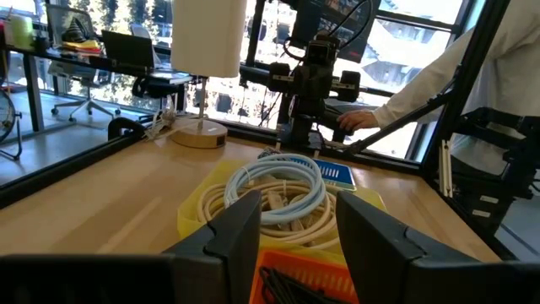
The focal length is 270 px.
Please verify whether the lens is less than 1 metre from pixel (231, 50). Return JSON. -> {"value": true}
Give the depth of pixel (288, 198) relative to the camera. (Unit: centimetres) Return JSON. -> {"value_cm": 39.1}
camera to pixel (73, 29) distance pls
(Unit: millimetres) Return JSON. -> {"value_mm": 2285}
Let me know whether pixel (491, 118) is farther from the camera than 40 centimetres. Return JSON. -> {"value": true}
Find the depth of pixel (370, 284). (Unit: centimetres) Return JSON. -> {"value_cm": 7.7}
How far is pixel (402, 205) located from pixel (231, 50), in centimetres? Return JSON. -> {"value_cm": 48.9}
